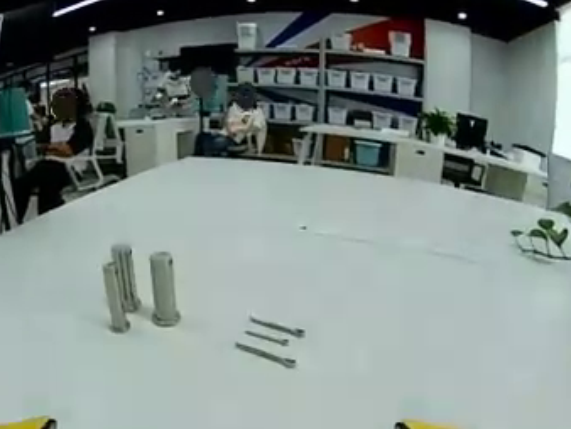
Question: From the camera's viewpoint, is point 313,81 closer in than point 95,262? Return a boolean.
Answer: False

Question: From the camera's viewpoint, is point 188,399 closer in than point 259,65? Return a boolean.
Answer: True

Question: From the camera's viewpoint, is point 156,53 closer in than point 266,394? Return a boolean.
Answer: False

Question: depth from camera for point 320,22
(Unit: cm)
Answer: 509 centimetres.

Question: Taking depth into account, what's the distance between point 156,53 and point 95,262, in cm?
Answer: 615 centimetres.

